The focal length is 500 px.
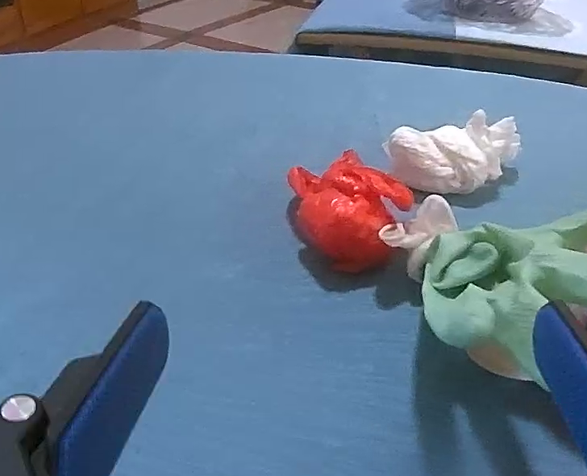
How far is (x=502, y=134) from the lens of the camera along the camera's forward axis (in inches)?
12.60

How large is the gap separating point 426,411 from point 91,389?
6.60 inches

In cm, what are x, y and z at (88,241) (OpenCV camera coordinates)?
(-13.9, 0.5, 31.6)

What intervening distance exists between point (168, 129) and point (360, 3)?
18.27 inches

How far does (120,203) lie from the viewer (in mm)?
348

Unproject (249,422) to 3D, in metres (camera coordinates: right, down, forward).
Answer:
(-0.021, 0.084, 0.215)

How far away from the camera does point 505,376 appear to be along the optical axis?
21.8cm

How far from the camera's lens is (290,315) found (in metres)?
0.263

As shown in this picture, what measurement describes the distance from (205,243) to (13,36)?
2610 millimetres

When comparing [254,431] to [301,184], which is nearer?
[254,431]

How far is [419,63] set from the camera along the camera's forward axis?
0.616 metres

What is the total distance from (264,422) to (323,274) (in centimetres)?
9.9

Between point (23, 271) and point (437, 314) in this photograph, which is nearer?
point (437, 314)

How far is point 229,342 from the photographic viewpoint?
0.251 metres

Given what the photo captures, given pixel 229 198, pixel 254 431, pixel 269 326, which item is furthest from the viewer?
pixel 229 198

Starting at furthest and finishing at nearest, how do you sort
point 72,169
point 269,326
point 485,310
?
point 72,169 > point 269,326 > point 485,310

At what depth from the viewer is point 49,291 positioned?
28.1cm

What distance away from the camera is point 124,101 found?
0.487 m

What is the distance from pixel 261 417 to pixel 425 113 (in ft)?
1.034

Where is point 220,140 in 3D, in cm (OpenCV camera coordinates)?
(-6.2, -8.0, 40.8)

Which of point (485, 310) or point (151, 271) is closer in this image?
point (485, 310)

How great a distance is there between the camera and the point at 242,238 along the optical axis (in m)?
0.313

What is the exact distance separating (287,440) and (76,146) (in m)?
0.332
